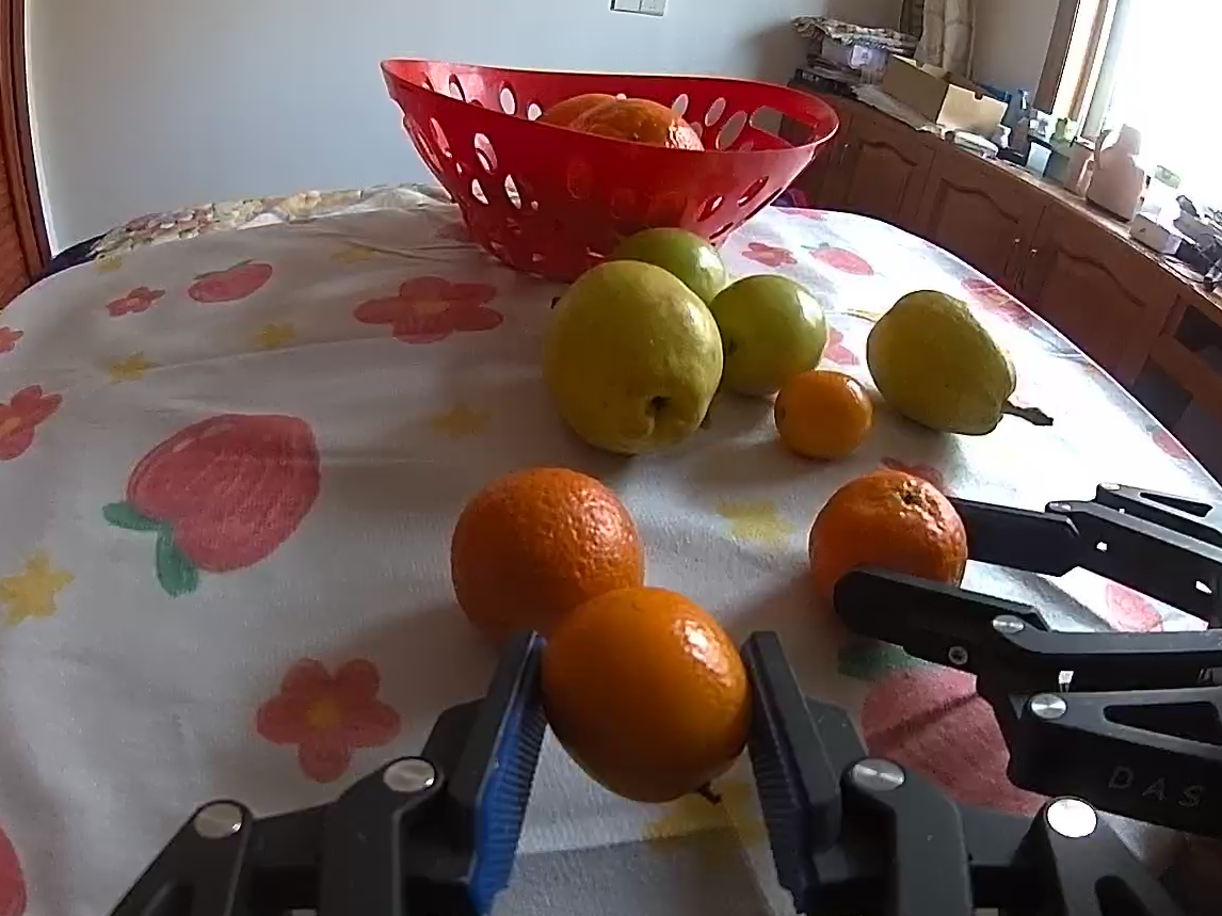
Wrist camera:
Any idea how wide the large orange at (645, 687) is? No need to be exact.
Answer: The physical width of the large orange at (645, 687) comes out to 0.04m.
Say which is more distant from the camera: the red basket at (545, 195) or the large orange at (645, 687).
Answer: Between the red basket at (545, 195) and the large orange at (645, 687), the one lying at greater depth is the red basket.
Looking at this photo, what's the depth of the flowered cloth at (154, 566)? No need to be exact.
Answer: Looking through the camera, the flowered cloth at (154, 566) is about 0.15m away.
